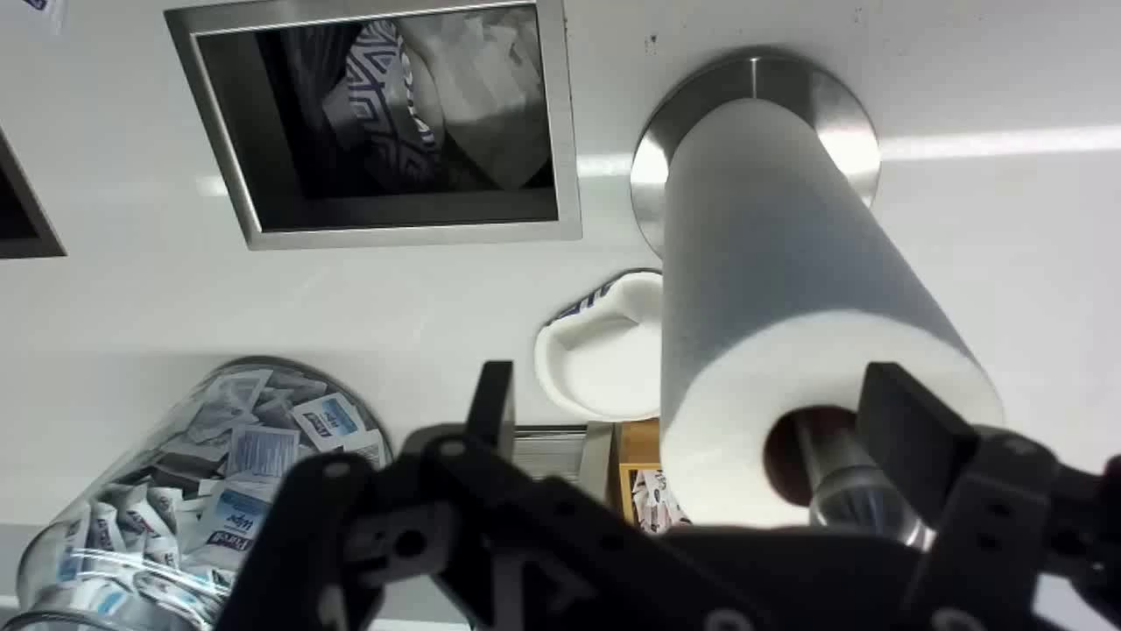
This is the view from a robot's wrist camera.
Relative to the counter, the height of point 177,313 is 0.000 m.
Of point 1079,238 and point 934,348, point 934,348 is higher.
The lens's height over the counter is 0.462 m.
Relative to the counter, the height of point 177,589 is 0.212 m.
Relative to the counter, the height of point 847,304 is 0.284 m.
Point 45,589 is 0.225 m above the counter.
